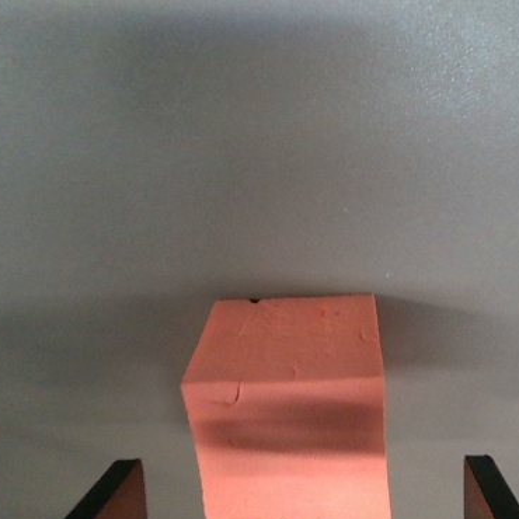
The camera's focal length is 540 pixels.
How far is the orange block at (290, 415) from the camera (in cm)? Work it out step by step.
Real span ≈ 6.0 cm
Opposite edges: (188, 420), (384, 411)
Span in the image = √((384 − 188)² + (420 − 411)²) = 196 px
Depth = focal length × real span / span in the image = 540 × 6.0 / 196 = 16.5 cm
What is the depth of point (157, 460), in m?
0.253
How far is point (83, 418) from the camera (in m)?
0.244
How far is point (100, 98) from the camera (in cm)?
19.4
